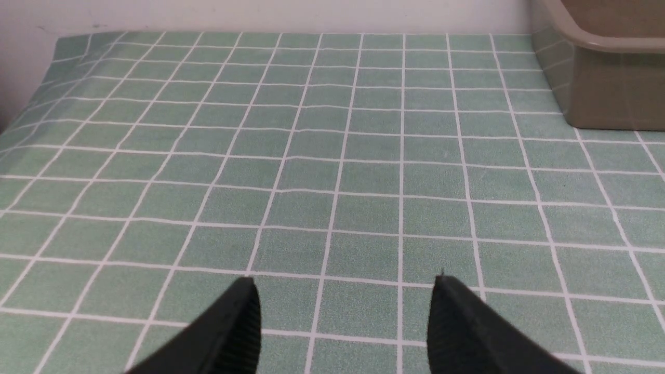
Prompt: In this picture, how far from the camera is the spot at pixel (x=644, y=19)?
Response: 49.9 cm

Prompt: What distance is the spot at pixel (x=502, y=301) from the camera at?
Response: 27.2 cm

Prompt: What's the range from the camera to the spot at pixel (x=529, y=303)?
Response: 27.0 cm

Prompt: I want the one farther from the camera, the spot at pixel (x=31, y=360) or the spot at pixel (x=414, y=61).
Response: the spot at pixel (x=414, y=61)

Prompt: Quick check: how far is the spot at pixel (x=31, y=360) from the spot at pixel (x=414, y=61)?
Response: 41.1 cm

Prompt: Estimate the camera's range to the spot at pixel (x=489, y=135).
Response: 39.1 cm

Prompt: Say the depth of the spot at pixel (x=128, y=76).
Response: 47.8 cm

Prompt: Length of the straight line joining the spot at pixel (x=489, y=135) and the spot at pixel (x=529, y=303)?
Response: 16.5 cm

